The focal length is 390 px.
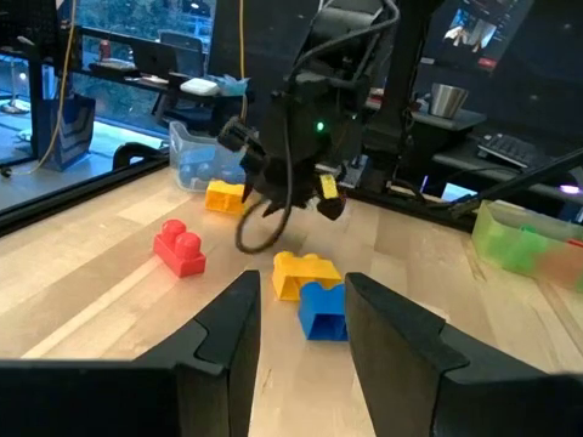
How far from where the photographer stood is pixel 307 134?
0.378 m

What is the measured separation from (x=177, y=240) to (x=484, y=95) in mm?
3216

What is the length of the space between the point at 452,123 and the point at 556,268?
533mm

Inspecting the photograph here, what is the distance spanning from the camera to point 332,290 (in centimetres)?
39.0

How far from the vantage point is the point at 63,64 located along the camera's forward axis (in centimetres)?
209.2

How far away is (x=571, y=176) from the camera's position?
97.4cm

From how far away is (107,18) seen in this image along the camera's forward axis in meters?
3.148

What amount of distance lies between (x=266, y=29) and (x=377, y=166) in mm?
2650

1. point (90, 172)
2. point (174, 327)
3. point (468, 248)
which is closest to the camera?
point (174, 327)

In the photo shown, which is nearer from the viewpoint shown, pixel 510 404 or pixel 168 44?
pixel 510 404

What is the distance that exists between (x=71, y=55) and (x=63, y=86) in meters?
0.322

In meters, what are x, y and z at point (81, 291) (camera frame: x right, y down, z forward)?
(-0.195, 0.068, 0.348)

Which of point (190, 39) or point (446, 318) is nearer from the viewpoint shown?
point (446, 318)

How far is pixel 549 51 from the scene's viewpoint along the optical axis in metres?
2.862

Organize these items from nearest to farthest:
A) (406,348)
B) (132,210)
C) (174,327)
(406,348)
(174,327)
(132,210)

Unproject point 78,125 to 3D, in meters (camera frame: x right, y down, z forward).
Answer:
(-1.560, -0.681, 2.746)

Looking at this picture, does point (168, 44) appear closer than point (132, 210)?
No

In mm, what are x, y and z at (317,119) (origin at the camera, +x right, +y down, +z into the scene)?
(24, -94, 378)

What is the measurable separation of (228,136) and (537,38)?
3177 mm

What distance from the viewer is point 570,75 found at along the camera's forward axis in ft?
9.431

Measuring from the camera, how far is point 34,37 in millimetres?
2013

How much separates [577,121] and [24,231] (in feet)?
11.500

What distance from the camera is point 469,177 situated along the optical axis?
3.245 feet
